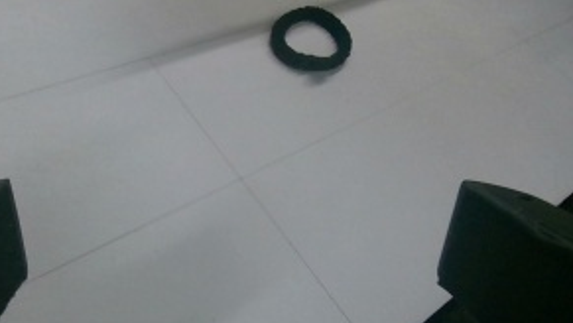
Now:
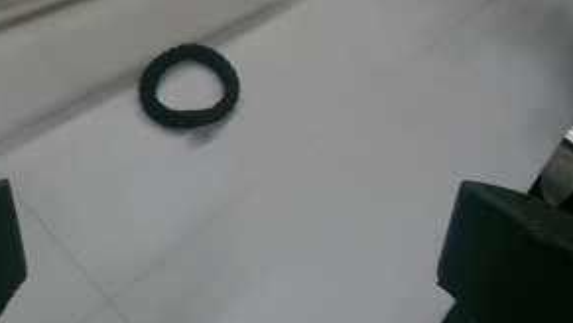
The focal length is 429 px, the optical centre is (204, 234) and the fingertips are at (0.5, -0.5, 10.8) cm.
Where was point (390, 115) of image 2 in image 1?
[475, 92]
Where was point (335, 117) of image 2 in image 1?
[428, 84]
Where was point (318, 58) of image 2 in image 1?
[418, 36]
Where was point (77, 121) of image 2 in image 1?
[222, 49]
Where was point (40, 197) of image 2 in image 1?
[192, 98]
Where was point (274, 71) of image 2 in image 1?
[380, 40]
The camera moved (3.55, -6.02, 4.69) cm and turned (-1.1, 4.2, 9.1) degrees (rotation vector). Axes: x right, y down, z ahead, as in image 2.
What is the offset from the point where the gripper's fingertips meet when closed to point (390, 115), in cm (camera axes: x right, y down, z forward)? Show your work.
Same point in image 1: (475, 92)
Lens distortion: small
Corrected for the turn = (475, 92) rotated by (1.1, -4.2, -9.1) degrees = (410, 51)
Disparity in y = 51 − 115 = -64 px
Pixels from centre = 51 − 234 = -183 px
Depth = (focal length × move down − pixels from centre × move ahead) ÷ disparity = (429 × (-6.02) − (-183) × 4.69) ÷ (-64) = (-2582.58 − (-858.27)) ÷ (-64) = -1724.31 ÷ (-64) = 26.9 cm
Right of the camera = (x − centre x) × depth ÷ focal length = (390 − 204) × 26.9 ÷ 429 = 11.7 cm
Down from the camera = (y − centre y) × depth ÷ focal length = (115 − 234) × 26.9 ÷ 429 = -7.5 cm
Offset = (right, down, depth) − fingertips = (11.7, -7.5, 26.9) − (0.5, -0.5, 10.8) = (11.2, -7.0, 16.1) cm
Is that point where the fingertips would close? no
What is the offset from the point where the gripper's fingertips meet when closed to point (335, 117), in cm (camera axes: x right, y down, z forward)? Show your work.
Same point in image 1: (428, 84)
Lens distortion: small
Corrected for the turn = (428, 84) rotated by (1.1, -4.2, -9.1) degrees = (365, 49)
Disparity in y = 49 − 117 = -68 px
Pixels from centre = 49 − 234 = -185 px
Depth = (focal length × move down − pixels from centre × move ahead) ÷ disparity = (429 × (-6.02) − (-185) × 4.69) ÷ (-68) = (-2582.58 − (-867.65)) ÷ (-68) = -1714.93 ÷ (-68) = 25.2 cm
Right of the camera = (x − centre x) × depth ÷ focal length = (335 − 204) × 25.2 ÷ 429 = 7.7 cm
Down from the camera = (y − centre y) × depth ÷ focal length = (117 − 234) × 25.2 ÷ 429 = -6.9 cm
Offset = (right, down, depth) − fingertips = (7.7, -6.9, 25.2) − (0.5, -0.5, 10.8) = (7.2, -6.4, 14.4) cm
Is that point where the fingertips would close? no
